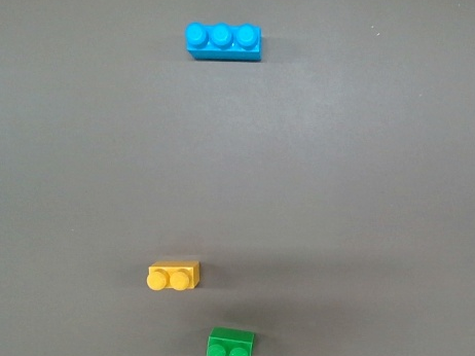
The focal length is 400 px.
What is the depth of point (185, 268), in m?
0.55
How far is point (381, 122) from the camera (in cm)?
55.8
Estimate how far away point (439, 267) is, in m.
0.59
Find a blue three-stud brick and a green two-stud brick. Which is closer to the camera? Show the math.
Blue three-stud brick: at (223, 41), depth ≈ 49.1 cm
Green two-stud brick: at (229, 345), depth ≈ 55.4 cm
Compare the depths: 49.1 < 55.4
Closer to the camera: blue three-stud brick
